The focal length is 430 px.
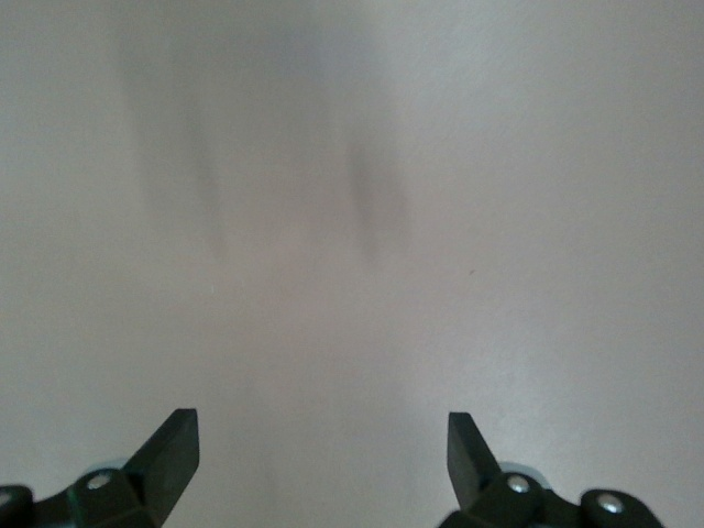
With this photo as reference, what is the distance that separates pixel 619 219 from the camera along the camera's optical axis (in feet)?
0.813

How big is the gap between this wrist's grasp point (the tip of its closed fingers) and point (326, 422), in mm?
129

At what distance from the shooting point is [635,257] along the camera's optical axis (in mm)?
250

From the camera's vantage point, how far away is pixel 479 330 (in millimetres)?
265

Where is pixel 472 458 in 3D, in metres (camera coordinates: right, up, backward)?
(0.033, -0.053, -0.117)

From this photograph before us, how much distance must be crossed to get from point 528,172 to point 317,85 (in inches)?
5.35

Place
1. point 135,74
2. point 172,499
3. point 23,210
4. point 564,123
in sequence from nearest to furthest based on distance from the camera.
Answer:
point 172,499, point 564,123, point 135,74, point 23,210

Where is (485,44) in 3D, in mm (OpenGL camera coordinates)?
(75, 127, -243)

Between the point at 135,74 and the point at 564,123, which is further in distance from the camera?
the point at 135,74

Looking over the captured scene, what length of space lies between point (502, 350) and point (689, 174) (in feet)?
0.480

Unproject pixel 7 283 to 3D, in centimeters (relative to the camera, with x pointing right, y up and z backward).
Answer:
(-24.3, -1.2, -29.5)

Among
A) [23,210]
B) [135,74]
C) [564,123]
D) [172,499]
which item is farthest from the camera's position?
[23,210]

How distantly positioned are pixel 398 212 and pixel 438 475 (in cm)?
17.5

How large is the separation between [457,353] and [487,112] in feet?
0.483

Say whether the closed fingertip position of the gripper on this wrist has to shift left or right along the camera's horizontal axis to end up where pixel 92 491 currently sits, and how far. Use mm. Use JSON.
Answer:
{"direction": "left", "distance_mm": 52}

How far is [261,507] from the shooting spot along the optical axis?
298 mm

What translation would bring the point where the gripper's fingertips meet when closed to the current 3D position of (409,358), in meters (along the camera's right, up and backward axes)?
(0.046, 0.001, -0.109)

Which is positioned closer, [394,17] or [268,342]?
[394,17]

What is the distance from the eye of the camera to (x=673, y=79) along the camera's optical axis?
0.235 metres

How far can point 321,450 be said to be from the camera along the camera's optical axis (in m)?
0.287

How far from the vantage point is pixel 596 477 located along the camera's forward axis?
0.886ft

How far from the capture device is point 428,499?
0.284m

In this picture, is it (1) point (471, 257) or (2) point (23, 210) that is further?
(2) point (23, 210)

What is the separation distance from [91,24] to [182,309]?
0.617ft

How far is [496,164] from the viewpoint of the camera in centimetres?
25.1

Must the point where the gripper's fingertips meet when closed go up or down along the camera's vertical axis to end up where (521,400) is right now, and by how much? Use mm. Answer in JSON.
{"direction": "down", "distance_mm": 26}

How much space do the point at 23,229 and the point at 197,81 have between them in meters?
0.159
